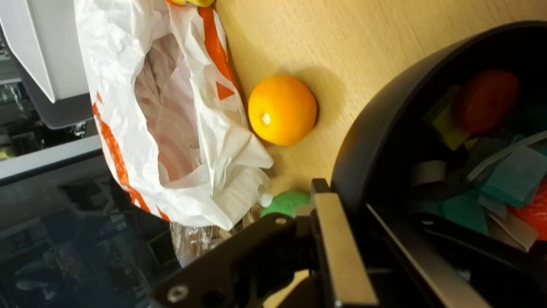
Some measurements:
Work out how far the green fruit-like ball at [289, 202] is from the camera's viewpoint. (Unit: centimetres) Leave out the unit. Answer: 37.4
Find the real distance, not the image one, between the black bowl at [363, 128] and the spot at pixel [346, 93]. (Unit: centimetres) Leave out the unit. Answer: 19.4
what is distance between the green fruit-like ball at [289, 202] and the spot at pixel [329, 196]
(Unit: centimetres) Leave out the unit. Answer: 24.3
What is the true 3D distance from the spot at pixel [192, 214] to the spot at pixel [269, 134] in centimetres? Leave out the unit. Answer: 15.2
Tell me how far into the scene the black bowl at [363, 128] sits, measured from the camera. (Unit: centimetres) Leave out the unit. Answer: 13.6
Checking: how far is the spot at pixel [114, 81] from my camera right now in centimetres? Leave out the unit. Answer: 45.5
